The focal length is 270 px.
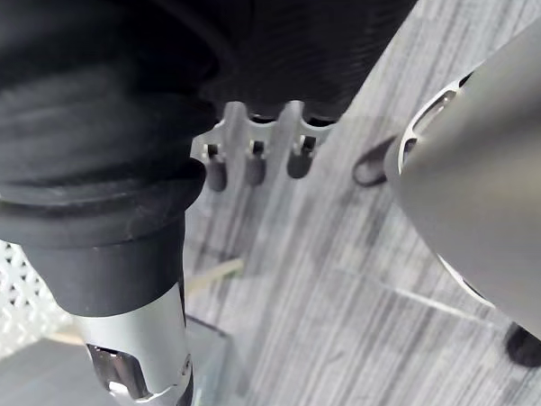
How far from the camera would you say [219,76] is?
0.066 m

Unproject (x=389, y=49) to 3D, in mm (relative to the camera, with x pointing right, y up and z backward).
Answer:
(217, 283, -525)

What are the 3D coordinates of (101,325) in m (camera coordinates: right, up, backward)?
(-0.043, -0.031, -0.066)

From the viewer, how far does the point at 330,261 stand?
58.3cm

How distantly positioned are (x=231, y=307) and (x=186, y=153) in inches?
25.77

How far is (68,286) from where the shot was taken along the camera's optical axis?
0.061 meters

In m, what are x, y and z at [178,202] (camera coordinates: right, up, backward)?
(-0.023, 0.000, -0.067)

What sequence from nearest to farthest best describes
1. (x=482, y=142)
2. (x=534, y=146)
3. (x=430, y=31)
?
(x=534, y=146), (x=482, y=142), (x=430, y=31)

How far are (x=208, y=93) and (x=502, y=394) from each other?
0.760 metres

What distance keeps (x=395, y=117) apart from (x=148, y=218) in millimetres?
559

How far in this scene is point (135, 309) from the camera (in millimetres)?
68

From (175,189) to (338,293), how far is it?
58.1 cm

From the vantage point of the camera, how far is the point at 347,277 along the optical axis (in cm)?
57.7

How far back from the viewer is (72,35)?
0.117ft

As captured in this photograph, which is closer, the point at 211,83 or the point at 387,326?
the point at 211,83

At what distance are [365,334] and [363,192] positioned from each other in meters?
0.300

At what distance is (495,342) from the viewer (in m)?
0.519

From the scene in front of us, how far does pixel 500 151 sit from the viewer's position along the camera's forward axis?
141mm

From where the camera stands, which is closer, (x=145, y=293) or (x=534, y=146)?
(x=145, y=293)

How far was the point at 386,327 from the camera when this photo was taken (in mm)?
565

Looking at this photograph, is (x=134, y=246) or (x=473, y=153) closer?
(x=134, y=246)

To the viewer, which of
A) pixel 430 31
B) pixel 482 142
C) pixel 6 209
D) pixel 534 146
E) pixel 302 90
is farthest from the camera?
pixel 430 31

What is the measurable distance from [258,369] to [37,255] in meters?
0.713
